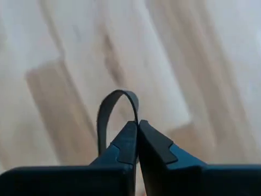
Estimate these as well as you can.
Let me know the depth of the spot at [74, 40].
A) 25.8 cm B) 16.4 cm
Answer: B) 16.4 cm
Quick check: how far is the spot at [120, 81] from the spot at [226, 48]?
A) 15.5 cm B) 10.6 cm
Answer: B) 10.6 cm
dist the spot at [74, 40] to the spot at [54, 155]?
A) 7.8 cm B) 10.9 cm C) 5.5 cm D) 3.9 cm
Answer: B) 10.9 cm
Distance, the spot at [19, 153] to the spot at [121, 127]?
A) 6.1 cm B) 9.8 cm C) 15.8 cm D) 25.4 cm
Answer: B) 9.8 cm
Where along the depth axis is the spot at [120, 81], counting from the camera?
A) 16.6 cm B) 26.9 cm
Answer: A) 16.6 cm
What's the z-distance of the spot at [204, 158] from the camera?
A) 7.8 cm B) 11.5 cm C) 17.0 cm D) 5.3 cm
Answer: C) 17.0 cm
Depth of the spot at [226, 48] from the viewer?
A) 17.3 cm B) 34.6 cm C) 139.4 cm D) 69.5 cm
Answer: A) 17.3 cm
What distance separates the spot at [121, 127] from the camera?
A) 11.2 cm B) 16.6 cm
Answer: B) 16.6 cm
